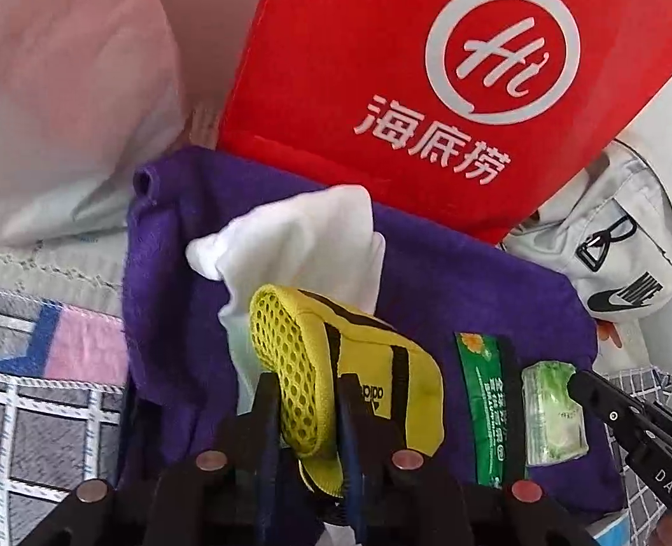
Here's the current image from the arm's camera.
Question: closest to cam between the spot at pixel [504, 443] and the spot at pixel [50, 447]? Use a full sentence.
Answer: Weighing the spot at pixel [504, 443] against the spot at pixel [50, 447] for camera distance, the nearer is the spot at pixel [50, 447].

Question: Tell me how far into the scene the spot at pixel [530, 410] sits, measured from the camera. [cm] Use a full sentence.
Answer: The depth at the spot at pixel [530, 410] is 24.4 cm.

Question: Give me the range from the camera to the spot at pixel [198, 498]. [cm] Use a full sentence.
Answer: The image puts the spot at pixel [198, 498] at a depth of 6.1 cm.

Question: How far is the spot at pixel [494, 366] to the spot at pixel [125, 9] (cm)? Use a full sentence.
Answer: distance from the spot at pixel [494, 366] to the spot at pixel [125, 9] is roughly 29.2 cm

